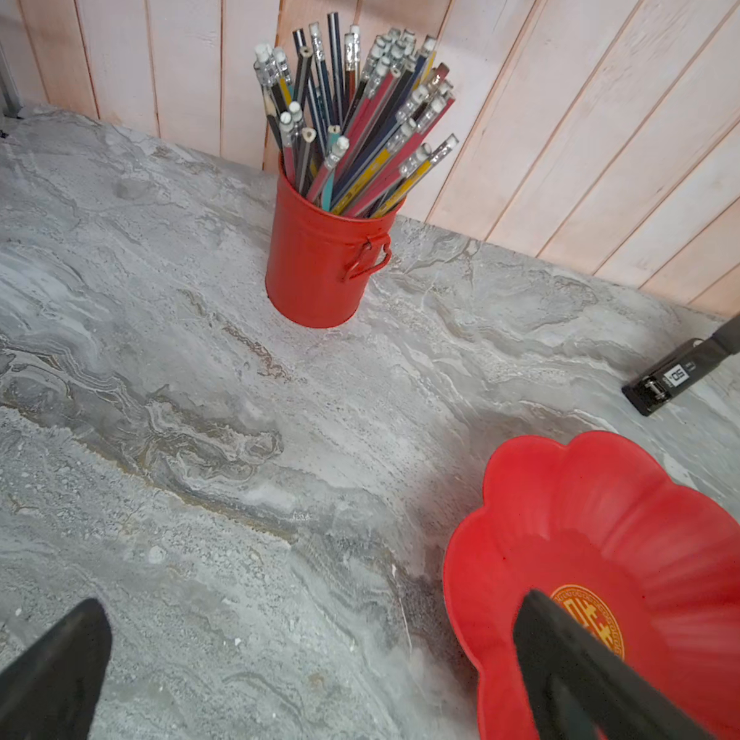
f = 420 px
The gripper's remaining advance to be level with the fruit bowl near (x=588, y=528) is 17.8 centimeters.
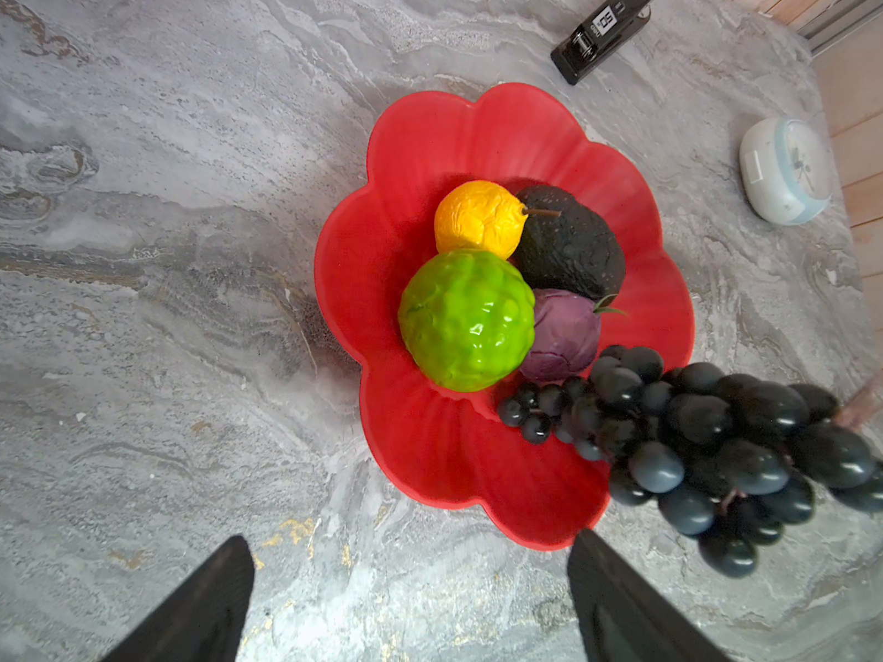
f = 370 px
The gripper's remaining advance to be level with the red scalloped fruit bowl near (x=459, y=460) is 9.5 centimeters.
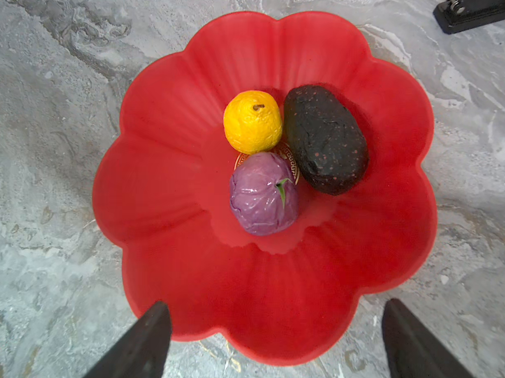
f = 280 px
The gripper's remaining advance to be level with the red scalloped fruit bowl near (x=272, y=290) is 7.5 centimeters.
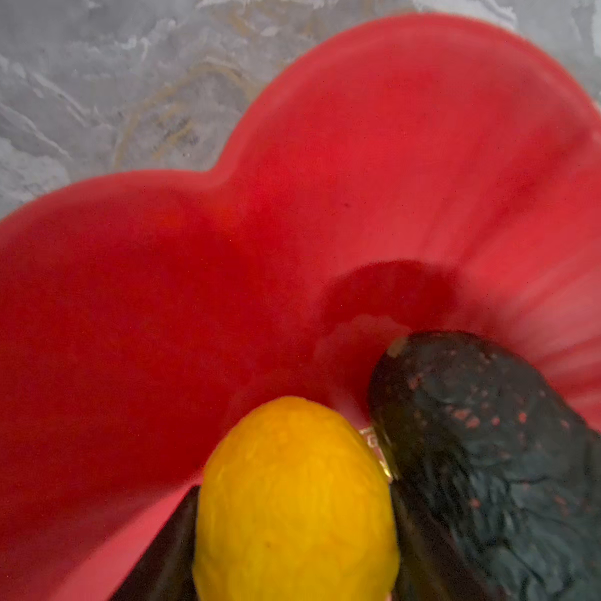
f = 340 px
The gripper's remaining advance to be level with the fruit bowl near (x=425, y=186) is 2.8 centimeters.
